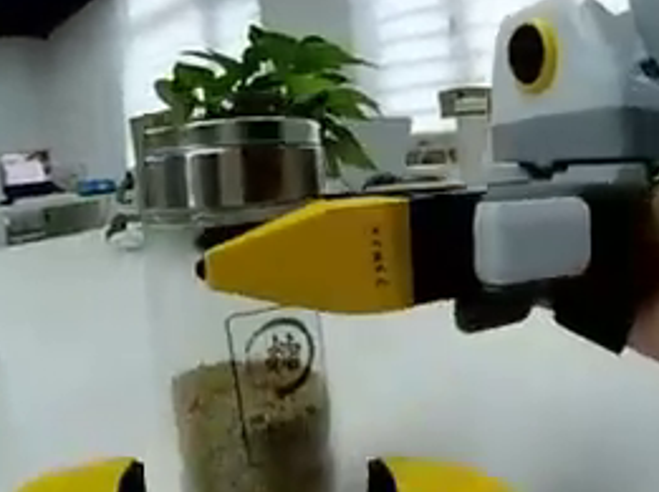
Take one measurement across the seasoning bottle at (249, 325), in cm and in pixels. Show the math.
True span ~ 4.9 cm
Edges: (153, 330), (320, 323)
Apparent span = sqrt((320 - 153)**2 + (330 - 323)**2) = 167 px
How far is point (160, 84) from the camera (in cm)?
94.3
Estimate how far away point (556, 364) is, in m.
0.29
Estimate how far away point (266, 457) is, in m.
0.14
